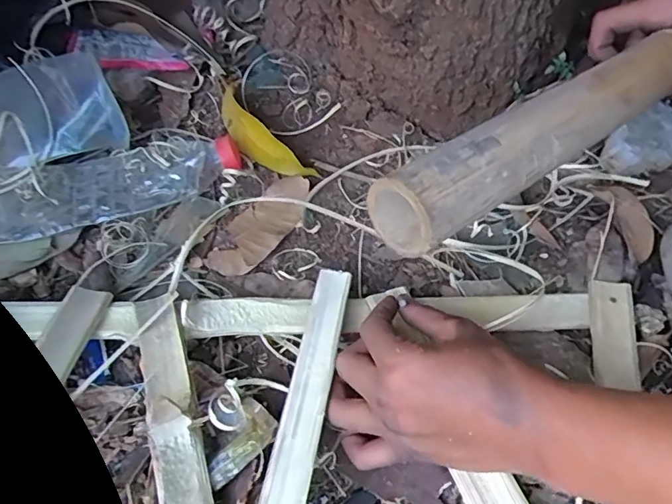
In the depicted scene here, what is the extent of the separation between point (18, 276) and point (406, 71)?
359mm

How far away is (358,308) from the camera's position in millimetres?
372

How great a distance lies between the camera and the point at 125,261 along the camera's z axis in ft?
1.344

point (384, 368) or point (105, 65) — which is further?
point (105, 65)

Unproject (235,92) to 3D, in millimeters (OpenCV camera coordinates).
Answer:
(-100, -158, 506)

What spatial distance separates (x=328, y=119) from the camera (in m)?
0.465

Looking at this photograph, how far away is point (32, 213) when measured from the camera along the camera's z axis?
41.9cm

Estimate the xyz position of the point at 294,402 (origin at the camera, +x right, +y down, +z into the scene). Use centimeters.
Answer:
(-2.5, 9.1, 30.8)

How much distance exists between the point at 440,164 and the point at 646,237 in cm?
23.2

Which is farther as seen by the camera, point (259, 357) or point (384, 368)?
point (259, 357)

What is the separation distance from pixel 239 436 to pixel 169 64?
0.384 m

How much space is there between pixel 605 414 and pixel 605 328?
136 mm

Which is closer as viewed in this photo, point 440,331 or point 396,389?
point 396,389

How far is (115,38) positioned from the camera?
1.739 ft

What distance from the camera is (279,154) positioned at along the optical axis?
43.6 centimetres

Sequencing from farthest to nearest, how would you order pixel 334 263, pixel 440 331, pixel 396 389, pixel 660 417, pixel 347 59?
pixel 347 59
pixel 334 263
pixel 440 331
pixel 396 389
pixel 660 417

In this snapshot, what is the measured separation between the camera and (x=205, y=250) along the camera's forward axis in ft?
1.348

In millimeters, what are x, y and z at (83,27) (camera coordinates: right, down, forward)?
(-257, -229, 522)

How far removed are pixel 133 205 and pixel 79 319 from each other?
108 millimetres

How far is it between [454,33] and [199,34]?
30.2 cm

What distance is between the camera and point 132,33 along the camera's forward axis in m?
0.534

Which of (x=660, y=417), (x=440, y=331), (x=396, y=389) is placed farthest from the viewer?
(x=440, y=331)

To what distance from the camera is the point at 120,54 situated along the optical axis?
52.5 cm
